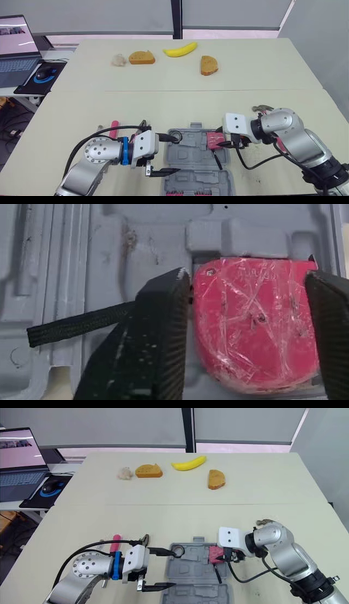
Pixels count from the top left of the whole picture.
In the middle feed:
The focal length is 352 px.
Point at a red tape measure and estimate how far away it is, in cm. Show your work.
Pixel: (252, 322)
Edge pixels: (254, 257), (256, 392)
Apparent span = √((256 - 254)² + (392 - 257)²) = 135 px
True span ≈ 5.7 cm
Depth = focal length · true span / apparent span = 352 · 5.7 / 135 = 14.9 cm
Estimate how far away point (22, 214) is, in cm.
15.6
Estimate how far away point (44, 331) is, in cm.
13.5
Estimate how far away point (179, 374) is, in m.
0.08
